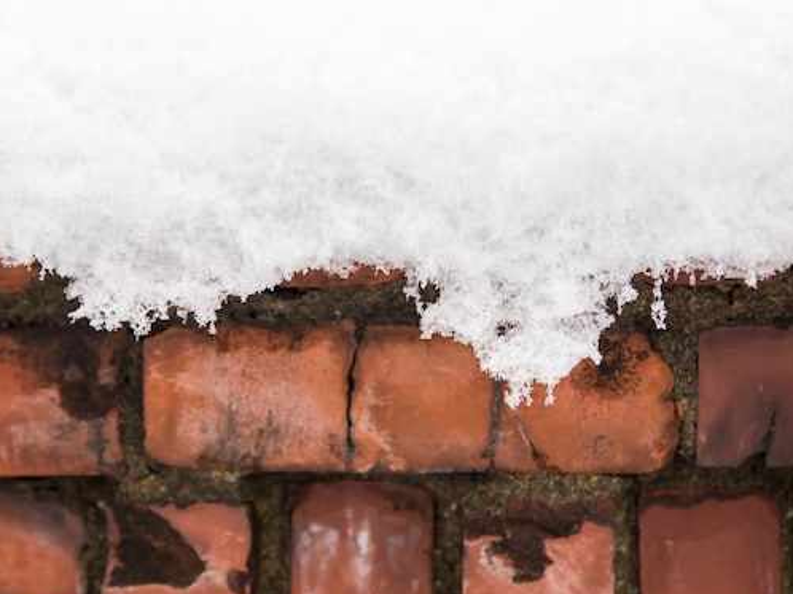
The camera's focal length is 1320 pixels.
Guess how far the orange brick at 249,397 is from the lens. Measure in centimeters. roughly 52.6 cm
